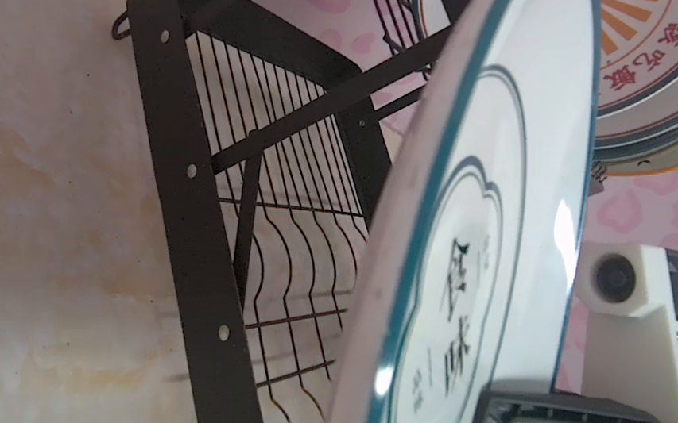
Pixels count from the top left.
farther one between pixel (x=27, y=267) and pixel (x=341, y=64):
pixel (x=341, y=64)
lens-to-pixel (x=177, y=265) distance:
331 millimetres
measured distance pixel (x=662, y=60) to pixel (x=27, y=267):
360 millimetres
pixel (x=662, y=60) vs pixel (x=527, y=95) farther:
pixel (x=662, y=60)
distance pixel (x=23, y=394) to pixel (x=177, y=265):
103 millimetres
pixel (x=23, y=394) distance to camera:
263 millimetres
